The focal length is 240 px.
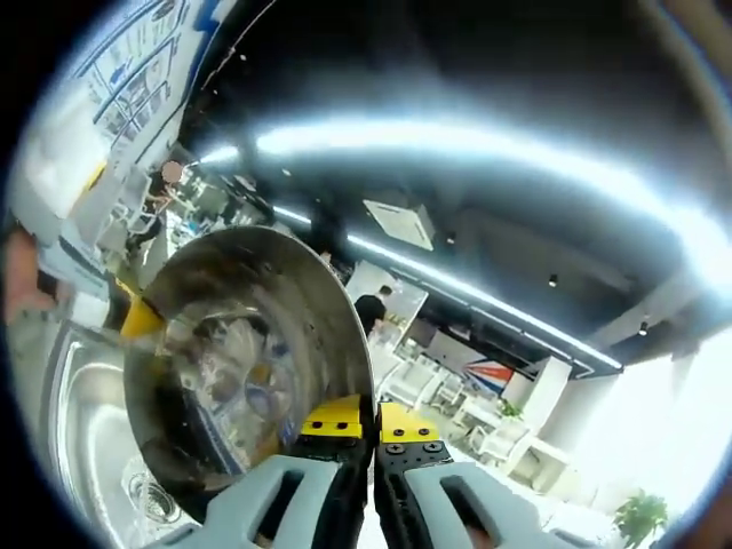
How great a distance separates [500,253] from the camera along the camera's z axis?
9.836 ft

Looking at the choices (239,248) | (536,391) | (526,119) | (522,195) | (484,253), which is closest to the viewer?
(239,248)

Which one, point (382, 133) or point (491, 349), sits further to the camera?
point (491, 349)

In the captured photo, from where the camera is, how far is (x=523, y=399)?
170.07 inches

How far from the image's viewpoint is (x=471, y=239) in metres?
3.133

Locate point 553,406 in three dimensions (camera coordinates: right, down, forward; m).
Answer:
(4.050, 2.861, 3.935)

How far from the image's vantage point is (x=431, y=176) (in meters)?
2.537

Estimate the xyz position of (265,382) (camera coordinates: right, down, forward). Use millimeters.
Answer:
(-74, 66, 139)

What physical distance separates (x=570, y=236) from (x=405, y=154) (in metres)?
2.041

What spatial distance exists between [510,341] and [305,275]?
581.6 cm

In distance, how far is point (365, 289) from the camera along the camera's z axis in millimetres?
5132

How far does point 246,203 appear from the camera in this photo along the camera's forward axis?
533.6cm

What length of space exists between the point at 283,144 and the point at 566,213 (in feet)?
12.950

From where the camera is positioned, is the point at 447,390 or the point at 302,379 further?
the point at 447,390

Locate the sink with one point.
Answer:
(80, 412)

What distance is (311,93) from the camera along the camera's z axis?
209.9cm

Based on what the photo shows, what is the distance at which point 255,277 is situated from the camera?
0.462ft

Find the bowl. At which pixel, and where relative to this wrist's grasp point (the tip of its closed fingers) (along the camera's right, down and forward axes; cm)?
(240, 355), offset (-10.4, -0.6, 1.4)

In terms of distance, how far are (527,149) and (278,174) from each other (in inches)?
172.59
